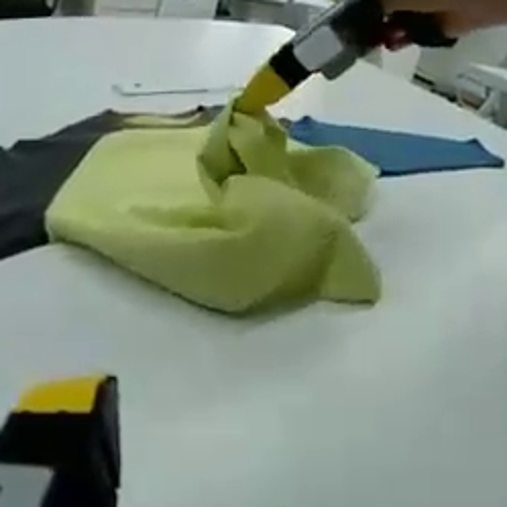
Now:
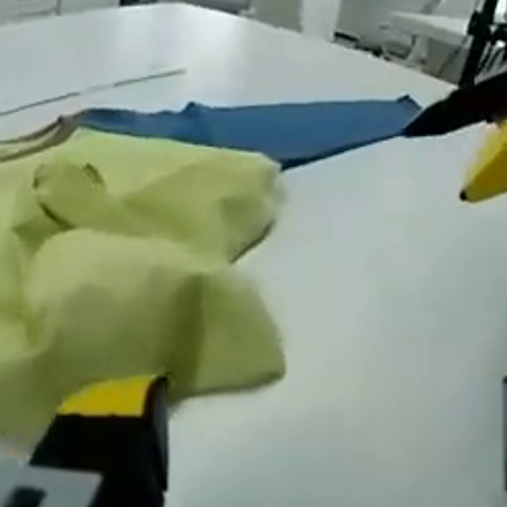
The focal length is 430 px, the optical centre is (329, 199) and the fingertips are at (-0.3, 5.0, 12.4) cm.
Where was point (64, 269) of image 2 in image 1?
[253, 199]
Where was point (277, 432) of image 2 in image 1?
[370, 335]
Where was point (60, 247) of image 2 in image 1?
[242, 182]
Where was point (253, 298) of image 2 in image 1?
[365, 249]
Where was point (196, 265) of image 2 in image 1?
[335, 215]
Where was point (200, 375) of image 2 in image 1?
[325, 288]
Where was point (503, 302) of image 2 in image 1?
out of view
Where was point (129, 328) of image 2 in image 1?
[288, 246]
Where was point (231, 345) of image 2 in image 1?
[348, 274]
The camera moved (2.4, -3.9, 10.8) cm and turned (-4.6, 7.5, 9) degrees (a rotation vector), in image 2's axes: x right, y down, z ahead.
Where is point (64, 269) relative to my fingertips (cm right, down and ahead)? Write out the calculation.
Match in image 1: (253, 199)
Lens distortion: too large to triangulate
Depth by eye ~ 14.7 cm
Right of the camera ~ -10.7 cm
Down from the camera ~ 2.8 cm
From the fingertips = (right, down, depth) - fingertips = (-10.7, 2.8, 14.7) - (-0.3, 5.0, 12.4) = (-10.4, -2.2, 2.3) cm
Would the fingertips close on that exact spot? no
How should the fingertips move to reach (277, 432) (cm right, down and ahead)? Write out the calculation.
Match in image 1: (370, 335)
Lens distortion: too large to triangulate
Depth by eye ~ 16.3 cm
Right of the camera ~ -2.2 cm
Down from the camera ~ 10.0 cm
From the fingertips = (right, down, depth) - fingertips = (-2.2, 10.0, 16.3) - (-0.3, 5.0, 12.4) = (-1.9, 5.0, 3.9) cm
Would the fingertips close on that exact spot? no
